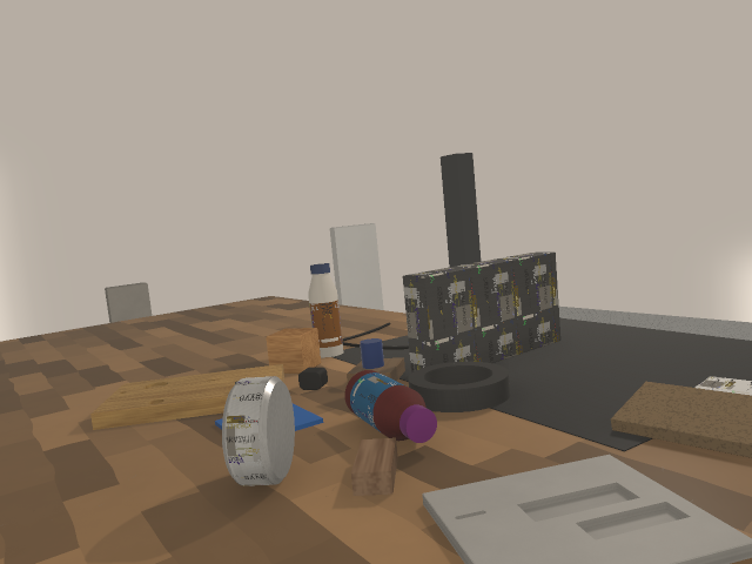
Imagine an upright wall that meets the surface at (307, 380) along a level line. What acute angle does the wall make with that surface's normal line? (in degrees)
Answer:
90 degrees
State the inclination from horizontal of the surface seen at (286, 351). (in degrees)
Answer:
90 degrees
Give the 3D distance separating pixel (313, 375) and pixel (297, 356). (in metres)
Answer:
0.091 metres
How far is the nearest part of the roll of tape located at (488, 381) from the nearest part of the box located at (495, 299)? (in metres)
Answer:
0.007 metres
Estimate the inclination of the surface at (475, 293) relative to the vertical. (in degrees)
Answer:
0 degrees
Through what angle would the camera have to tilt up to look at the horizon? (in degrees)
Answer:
6 degrees
